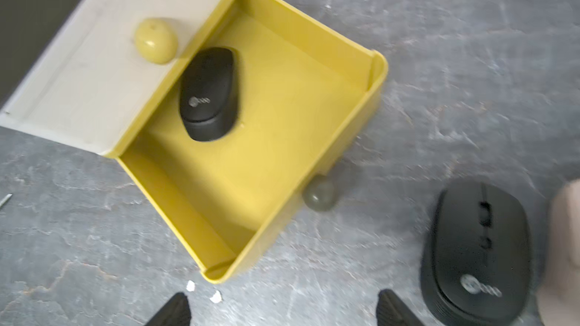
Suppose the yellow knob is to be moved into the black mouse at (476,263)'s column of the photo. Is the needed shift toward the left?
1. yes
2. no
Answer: 2
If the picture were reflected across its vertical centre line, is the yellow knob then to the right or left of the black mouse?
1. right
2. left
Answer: 1
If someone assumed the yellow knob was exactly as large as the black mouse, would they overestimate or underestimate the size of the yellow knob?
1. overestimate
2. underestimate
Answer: 1
